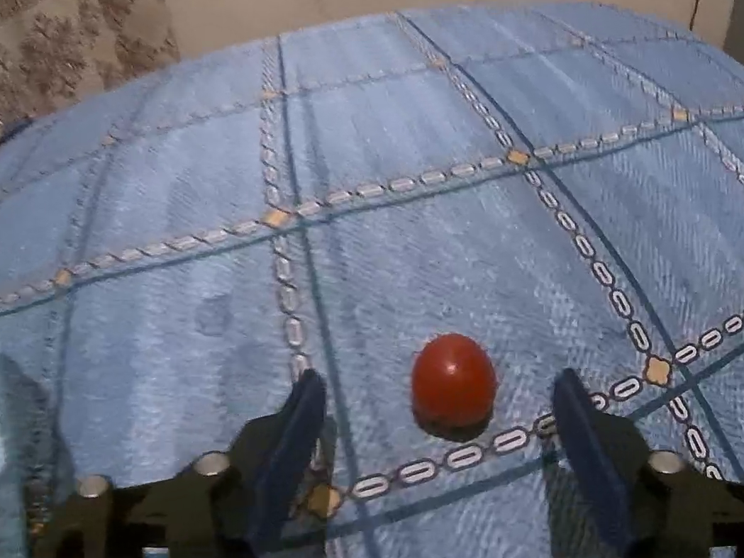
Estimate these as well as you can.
> How wide is the red fruit where the fingers would close on it?
Around 2.6 cm.
> Camera-to-red fruit range?
Around 12.5 cm.
